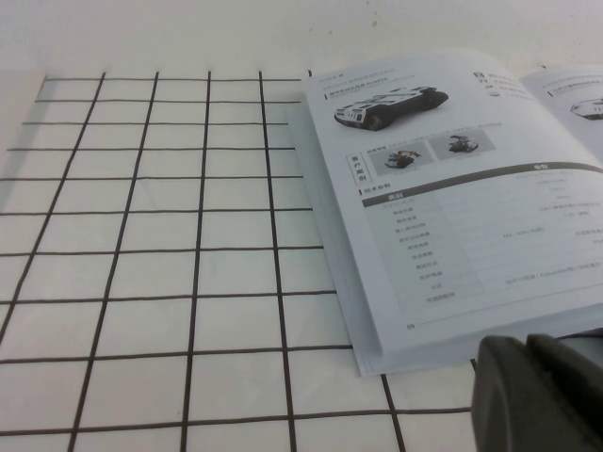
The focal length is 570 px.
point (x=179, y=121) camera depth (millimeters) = 488
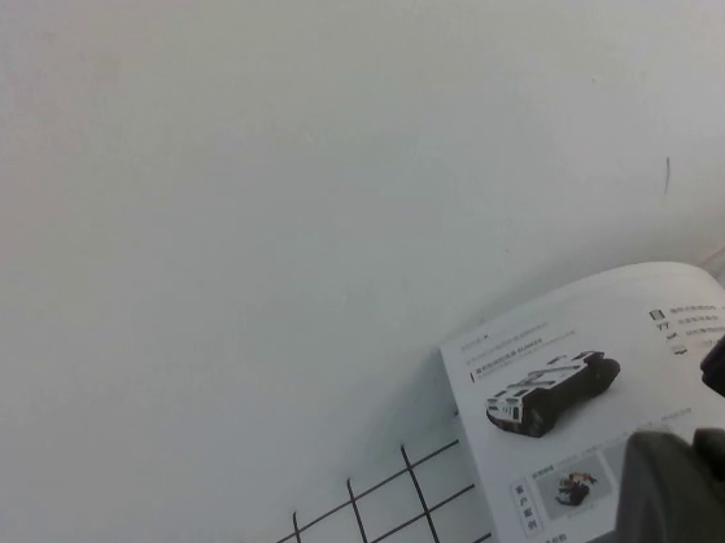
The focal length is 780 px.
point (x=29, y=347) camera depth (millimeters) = 450
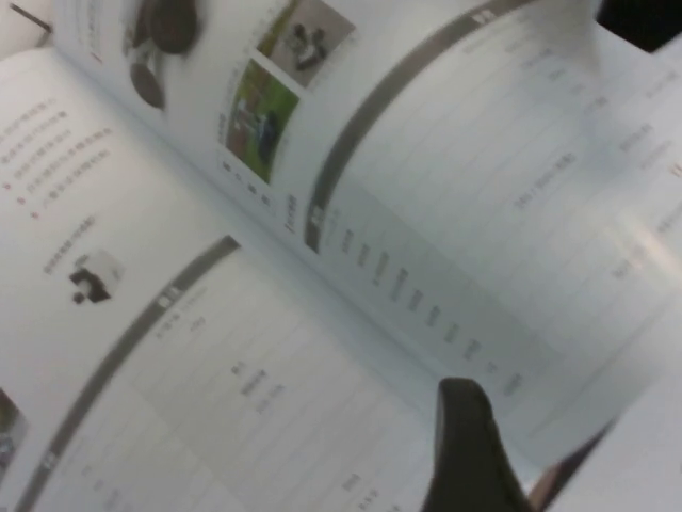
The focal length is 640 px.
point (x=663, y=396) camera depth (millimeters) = 228
